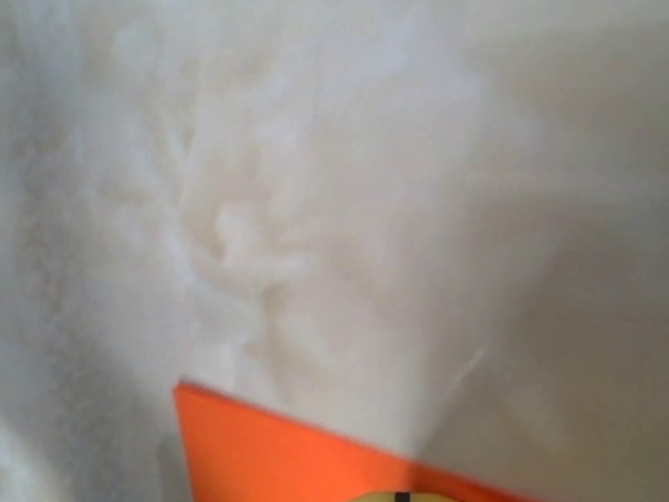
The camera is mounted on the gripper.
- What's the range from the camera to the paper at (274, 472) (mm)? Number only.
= 119
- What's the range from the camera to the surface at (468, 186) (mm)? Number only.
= 78
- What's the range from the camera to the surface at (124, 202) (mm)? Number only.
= 146
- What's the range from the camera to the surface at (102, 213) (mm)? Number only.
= 155
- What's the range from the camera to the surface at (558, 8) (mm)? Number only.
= 66
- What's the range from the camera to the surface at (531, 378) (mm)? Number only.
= 75
